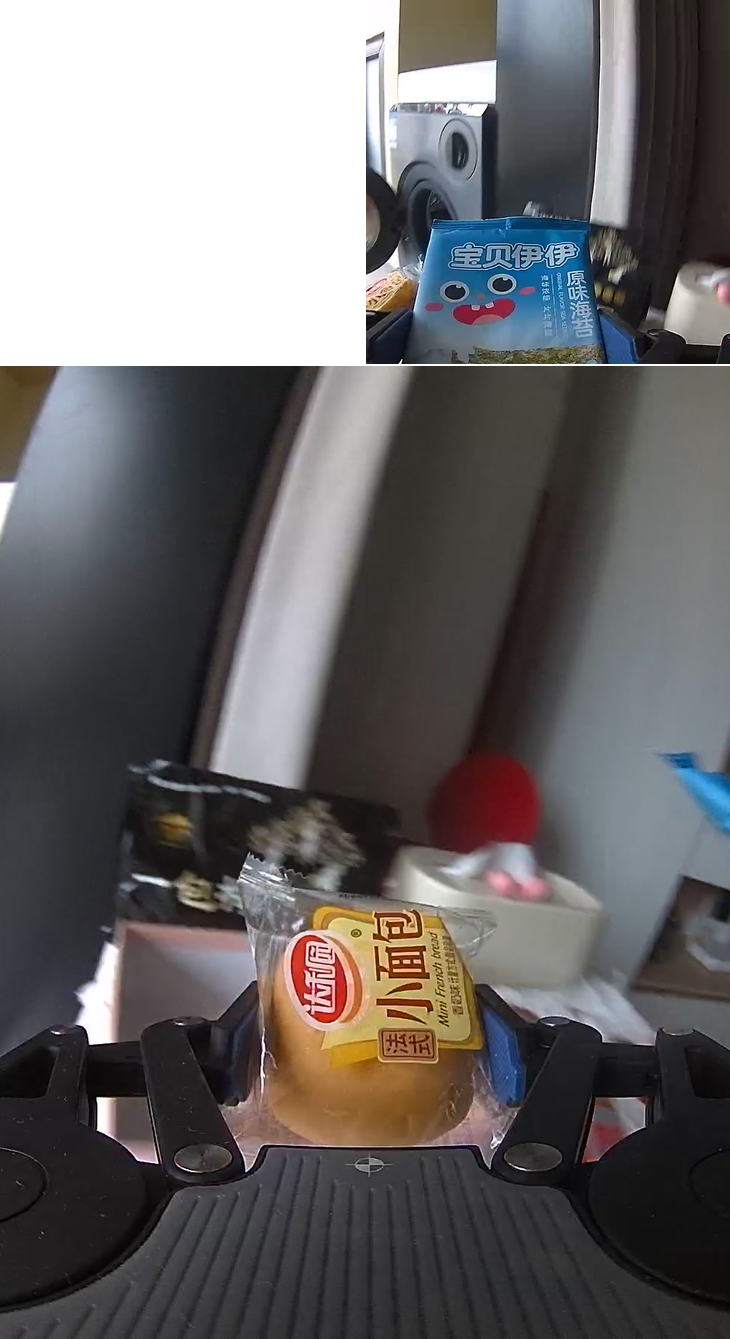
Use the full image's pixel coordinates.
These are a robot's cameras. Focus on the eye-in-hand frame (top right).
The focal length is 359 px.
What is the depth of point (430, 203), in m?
1.352
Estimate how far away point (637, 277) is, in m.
0.501
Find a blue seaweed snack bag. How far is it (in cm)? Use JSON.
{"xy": [504, 311], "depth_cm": 13.6}
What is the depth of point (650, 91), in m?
0.535
